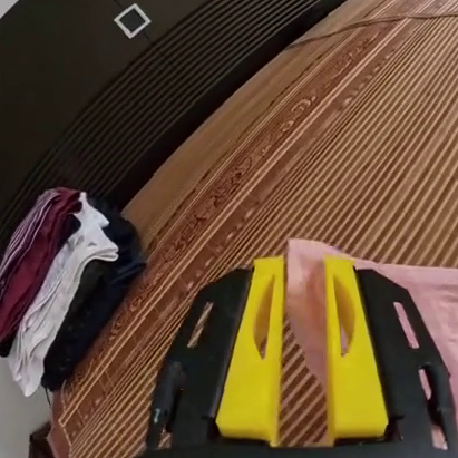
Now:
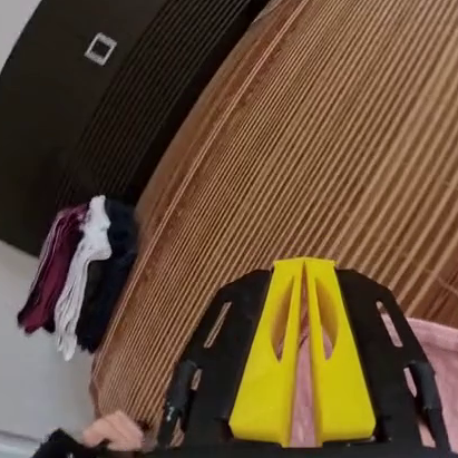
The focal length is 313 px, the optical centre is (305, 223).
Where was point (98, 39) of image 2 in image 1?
[132, 9]
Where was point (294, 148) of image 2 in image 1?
[454, 153]
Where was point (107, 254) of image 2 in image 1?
[112, 256]
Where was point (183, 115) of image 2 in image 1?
[198, 123]
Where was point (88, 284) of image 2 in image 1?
[77, 294]
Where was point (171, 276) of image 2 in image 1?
hidden
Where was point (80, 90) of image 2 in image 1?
[93, 63]
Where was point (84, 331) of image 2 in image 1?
[54, 360]
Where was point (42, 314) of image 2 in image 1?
[2, 326]
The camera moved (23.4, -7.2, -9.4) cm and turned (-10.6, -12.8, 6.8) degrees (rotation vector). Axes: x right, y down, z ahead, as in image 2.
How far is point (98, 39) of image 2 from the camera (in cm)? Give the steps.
Match in image 1: (132, 9)
Lens distortion: too large to triangulate
Estimated depth ≈ 72.9 cm
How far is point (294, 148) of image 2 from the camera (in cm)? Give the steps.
Match in image 1: (454, 153)
Lens distortion: too large to triangulate
Estimated depth ≈ 35.5 cm
